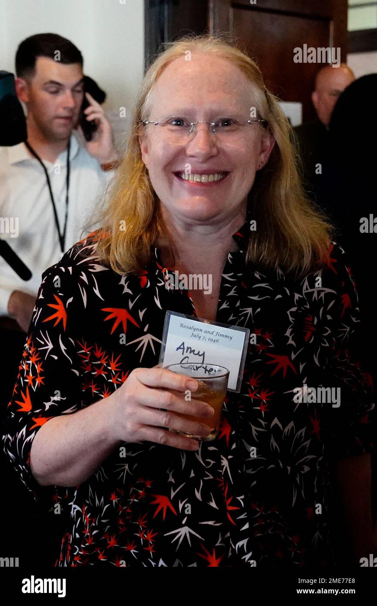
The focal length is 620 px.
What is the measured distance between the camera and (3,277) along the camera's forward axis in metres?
1.59

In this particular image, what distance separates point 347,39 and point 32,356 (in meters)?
1.46

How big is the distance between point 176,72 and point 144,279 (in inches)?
14.0

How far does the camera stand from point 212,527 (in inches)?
40.4

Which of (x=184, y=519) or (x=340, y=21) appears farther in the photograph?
(x=340, y=21)

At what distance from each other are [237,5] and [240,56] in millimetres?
824

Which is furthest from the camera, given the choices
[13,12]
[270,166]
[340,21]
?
[340,21]

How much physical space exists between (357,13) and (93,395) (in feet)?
4.92

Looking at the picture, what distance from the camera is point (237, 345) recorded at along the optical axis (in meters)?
1.06

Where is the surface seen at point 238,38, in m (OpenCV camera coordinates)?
(0.14, -0.75, 1.77)

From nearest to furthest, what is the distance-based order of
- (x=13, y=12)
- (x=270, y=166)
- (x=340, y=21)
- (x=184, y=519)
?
(x=184, y=519) < (x=270, y=166) < (x=13, y=12) < (x=340, y=21)

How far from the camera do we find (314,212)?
1.30m

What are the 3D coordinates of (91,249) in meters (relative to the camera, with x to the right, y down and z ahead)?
(-0.18, -0.10, 1.12)

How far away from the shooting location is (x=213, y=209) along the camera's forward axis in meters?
1.06

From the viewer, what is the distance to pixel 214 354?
3.46 feet

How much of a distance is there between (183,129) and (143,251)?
0.22 m

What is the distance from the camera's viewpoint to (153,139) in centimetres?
108

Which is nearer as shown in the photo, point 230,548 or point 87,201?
point 230,548

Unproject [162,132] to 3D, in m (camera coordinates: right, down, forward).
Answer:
(-0.04, -0.29, 1.05)

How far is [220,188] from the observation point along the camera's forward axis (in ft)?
3.49

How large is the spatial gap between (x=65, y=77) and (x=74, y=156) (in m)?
0.20

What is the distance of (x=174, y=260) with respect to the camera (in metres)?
1.14

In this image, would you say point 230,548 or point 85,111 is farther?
point 85,111
